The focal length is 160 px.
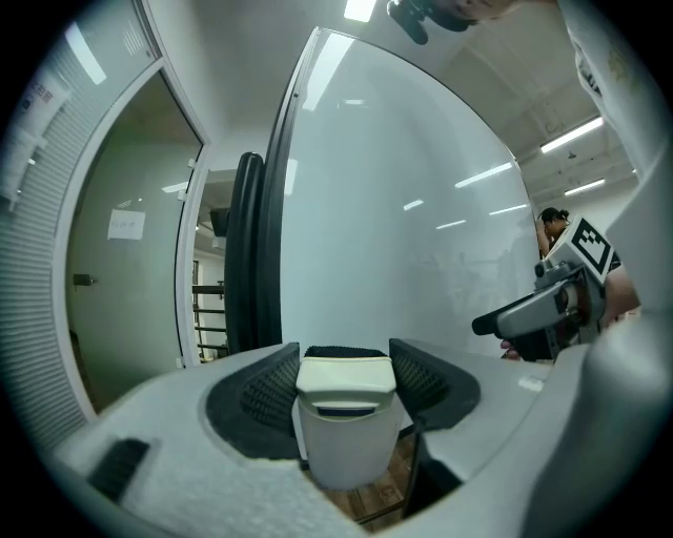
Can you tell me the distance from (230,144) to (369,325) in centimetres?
204.0

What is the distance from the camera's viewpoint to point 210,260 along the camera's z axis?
11.671 feet

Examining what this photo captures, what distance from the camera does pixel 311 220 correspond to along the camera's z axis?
12.9 cm

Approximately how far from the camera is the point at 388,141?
6.52 inches

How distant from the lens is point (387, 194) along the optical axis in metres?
0.157

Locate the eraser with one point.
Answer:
(344, 420)

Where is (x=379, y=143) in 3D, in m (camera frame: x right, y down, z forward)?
(0.048, -0.150, 0.160)

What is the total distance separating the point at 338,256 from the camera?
134 millimetres

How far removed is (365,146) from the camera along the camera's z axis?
0.153 meters

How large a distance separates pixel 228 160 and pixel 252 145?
0.282 metres

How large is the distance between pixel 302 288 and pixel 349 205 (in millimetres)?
86

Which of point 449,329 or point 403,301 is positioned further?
point 449,329

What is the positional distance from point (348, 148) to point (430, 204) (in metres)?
0.121

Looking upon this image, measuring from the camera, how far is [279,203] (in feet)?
0.391

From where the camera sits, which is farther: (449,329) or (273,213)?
(449,329)

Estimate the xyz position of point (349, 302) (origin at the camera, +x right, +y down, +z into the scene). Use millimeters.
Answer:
(9, 30, 135)

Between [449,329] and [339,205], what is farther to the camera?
[449,329]

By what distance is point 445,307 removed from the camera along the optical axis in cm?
17.6
